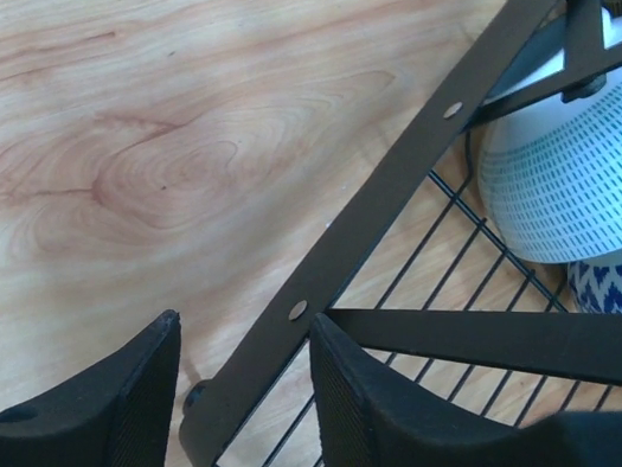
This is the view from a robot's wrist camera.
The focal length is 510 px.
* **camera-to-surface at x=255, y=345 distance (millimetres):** 171
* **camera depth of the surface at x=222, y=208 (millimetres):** 213
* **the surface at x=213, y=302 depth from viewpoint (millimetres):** 208
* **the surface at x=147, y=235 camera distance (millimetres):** 199
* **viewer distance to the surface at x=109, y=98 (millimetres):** 197
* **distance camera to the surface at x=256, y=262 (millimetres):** 217
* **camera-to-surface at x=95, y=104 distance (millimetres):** 195
